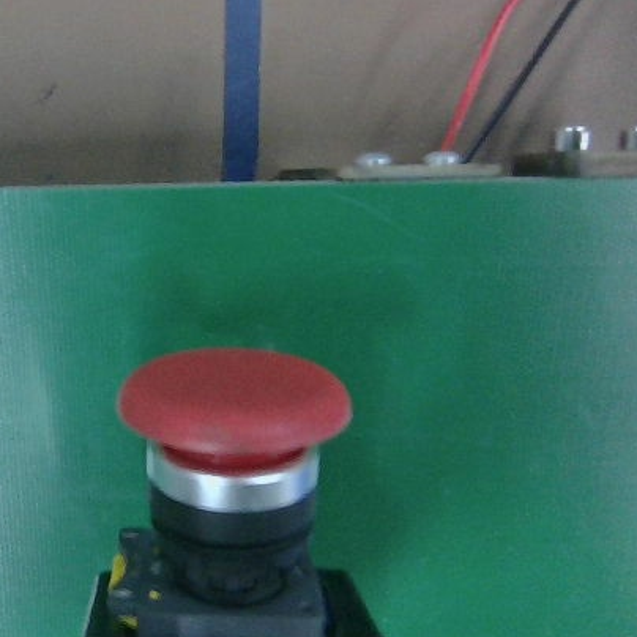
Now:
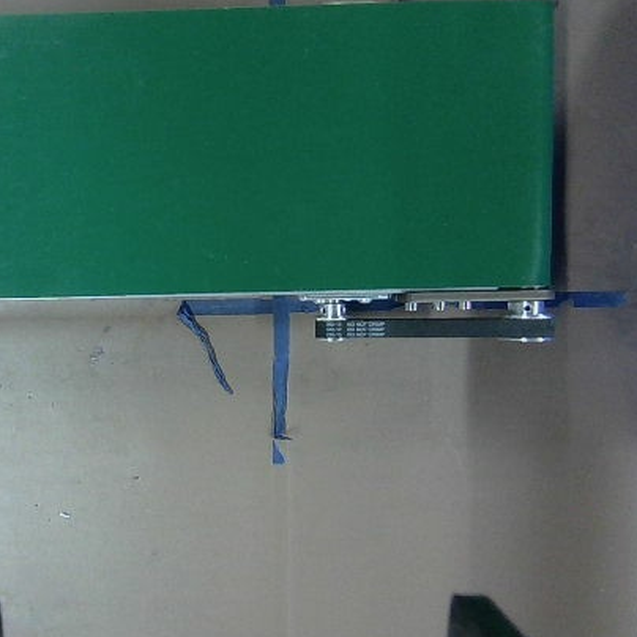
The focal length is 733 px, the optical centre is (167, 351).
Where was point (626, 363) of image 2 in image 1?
out of view
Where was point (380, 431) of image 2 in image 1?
out of view
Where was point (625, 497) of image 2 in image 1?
out of view
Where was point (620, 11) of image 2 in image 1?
out of view
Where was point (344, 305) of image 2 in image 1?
out of view
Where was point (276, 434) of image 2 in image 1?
out of view
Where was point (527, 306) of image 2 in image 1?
out of view
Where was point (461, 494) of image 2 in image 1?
out of view
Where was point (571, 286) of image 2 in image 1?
out of view
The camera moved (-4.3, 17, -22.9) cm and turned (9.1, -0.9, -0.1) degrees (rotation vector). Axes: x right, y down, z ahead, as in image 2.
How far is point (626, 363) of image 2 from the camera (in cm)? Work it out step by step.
In image 1: out of view, so can't triangulate
Depth ≈ 46.1 cm
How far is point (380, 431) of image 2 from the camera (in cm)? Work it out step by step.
In image 1: out of view, so can't triangulate
Depth ≈ 46.9 cm
